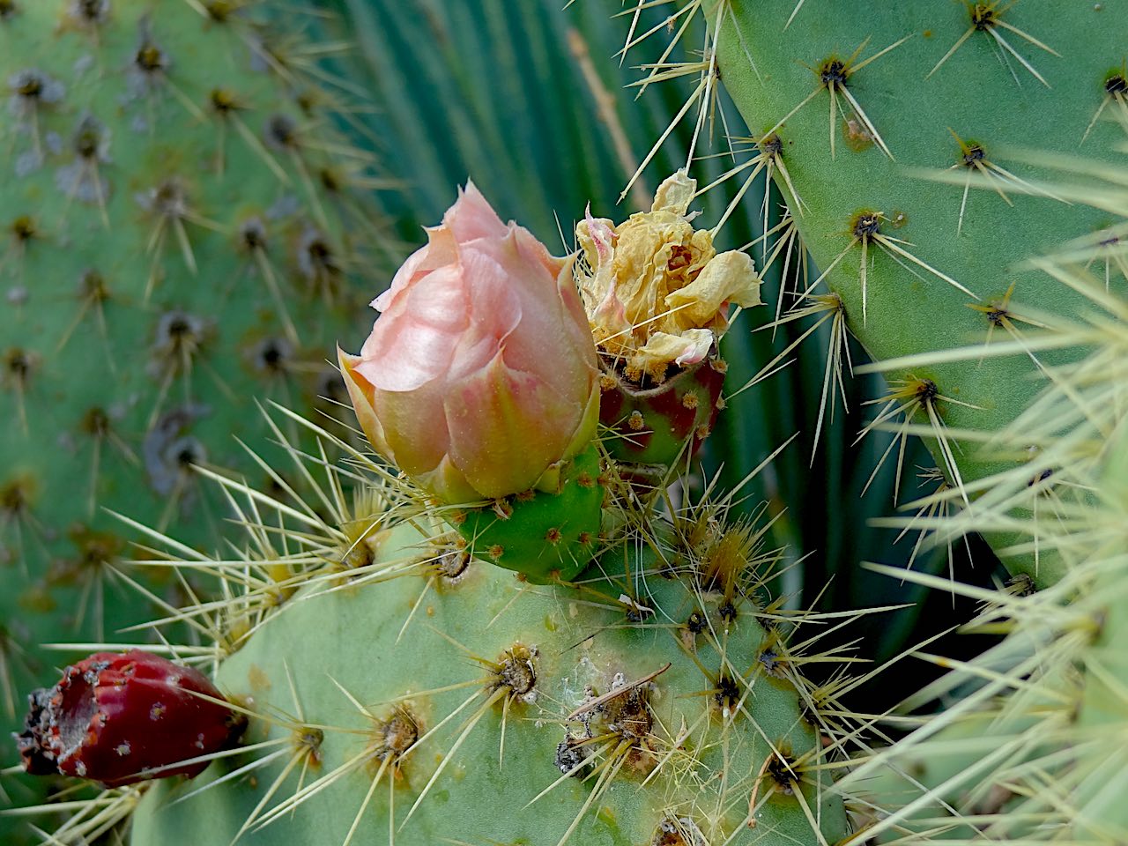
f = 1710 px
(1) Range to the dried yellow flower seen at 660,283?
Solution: It's about 27.4 cm away.
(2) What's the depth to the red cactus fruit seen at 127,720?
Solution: The camera is 29.4 cm from the red cactus fruit seen at 127,720.
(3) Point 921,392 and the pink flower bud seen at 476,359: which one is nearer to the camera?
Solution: It looks like the pink flower bud seen at 476,359 is nearer.
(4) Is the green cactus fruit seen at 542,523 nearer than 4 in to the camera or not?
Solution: No.
